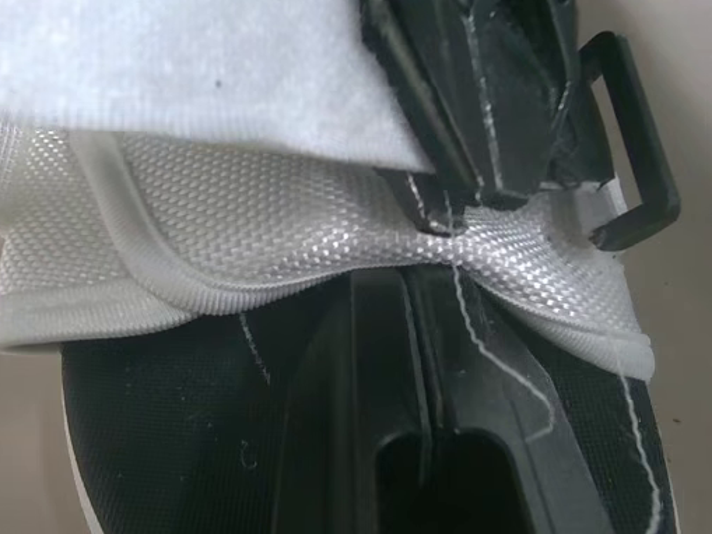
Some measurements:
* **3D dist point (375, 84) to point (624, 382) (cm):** 6
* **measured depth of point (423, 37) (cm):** 6
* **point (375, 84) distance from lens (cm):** 6
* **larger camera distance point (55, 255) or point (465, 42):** point (55, 255)
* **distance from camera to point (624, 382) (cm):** 8
